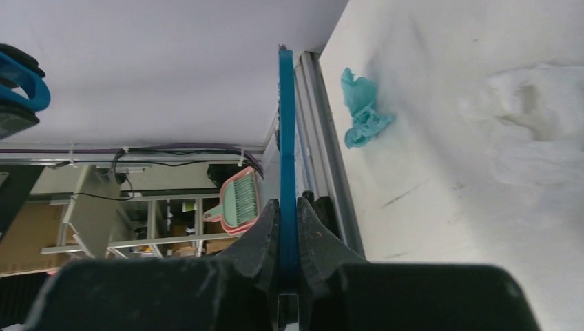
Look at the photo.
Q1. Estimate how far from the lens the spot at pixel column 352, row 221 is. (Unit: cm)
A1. It's roughly 29.1 cm from the lens.

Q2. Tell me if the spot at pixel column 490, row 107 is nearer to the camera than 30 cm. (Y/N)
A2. Y

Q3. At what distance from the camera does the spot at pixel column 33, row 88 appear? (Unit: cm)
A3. The camera is 13.3 cm from the spot at pixel column 33, row 88.

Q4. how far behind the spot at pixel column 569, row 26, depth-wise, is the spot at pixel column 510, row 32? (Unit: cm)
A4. Close to 2.2 cm.

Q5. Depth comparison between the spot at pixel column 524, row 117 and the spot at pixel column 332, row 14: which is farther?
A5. That's the spot at pixel column 332, row 14.

